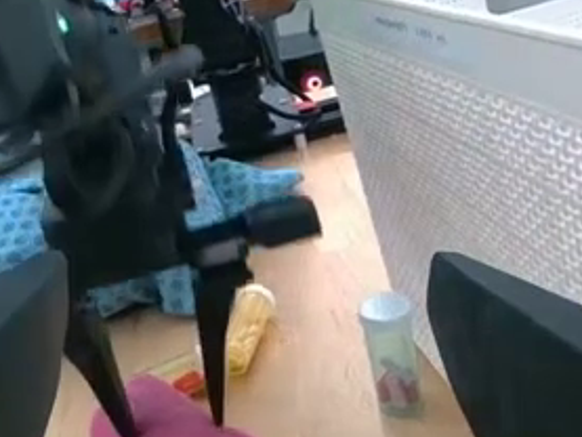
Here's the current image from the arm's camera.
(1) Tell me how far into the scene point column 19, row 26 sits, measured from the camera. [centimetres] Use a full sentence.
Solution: Measured from the camera, point column 19, row 26 is 23.5 cm away.
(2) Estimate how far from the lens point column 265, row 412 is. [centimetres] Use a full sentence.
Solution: From the look of it, point column 265, row 412 is 38.6 cm from the camera.
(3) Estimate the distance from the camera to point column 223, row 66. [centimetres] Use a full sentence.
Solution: From the look of it, point column 223, row 66 is 70.8 cm from the camera.
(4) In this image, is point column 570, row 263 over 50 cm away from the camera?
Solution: no
